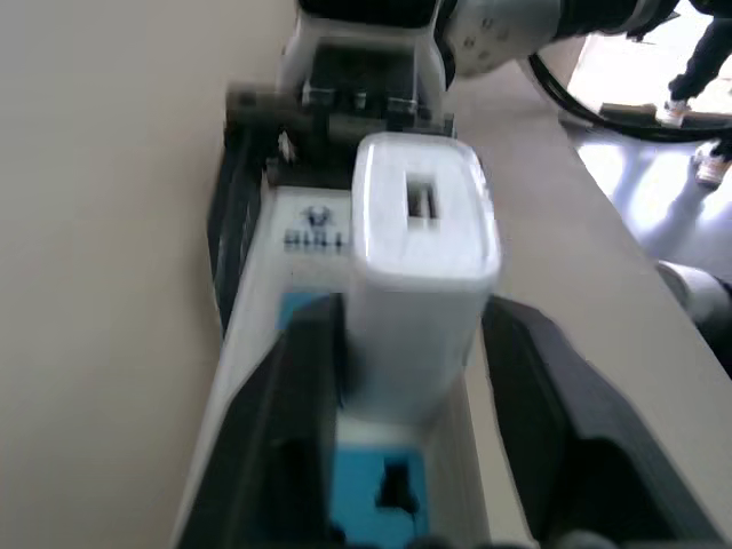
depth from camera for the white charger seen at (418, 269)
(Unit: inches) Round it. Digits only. 3
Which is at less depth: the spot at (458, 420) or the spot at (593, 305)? spot at (458, 420)
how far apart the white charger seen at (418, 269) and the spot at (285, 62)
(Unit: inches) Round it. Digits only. 5
